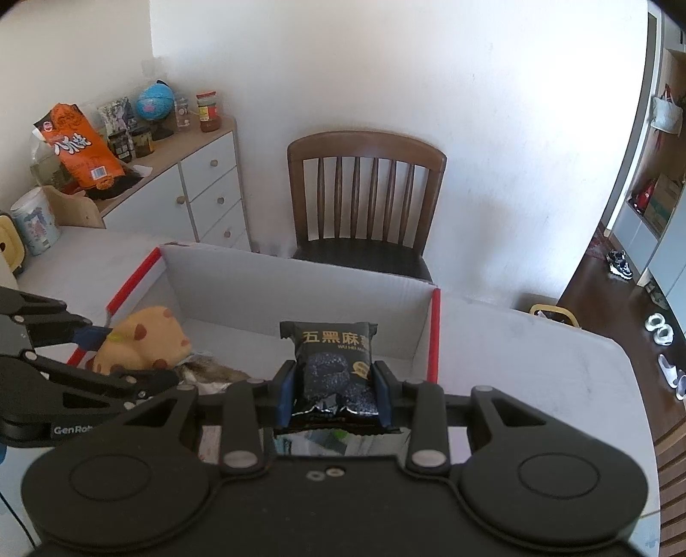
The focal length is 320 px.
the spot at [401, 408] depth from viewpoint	3.7 inches
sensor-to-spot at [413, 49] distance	25.7 inches
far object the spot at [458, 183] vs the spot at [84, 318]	the spot at [458, 183]
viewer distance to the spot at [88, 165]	18.9 inches
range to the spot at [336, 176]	35.8 inches
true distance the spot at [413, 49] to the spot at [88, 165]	33.0 inches
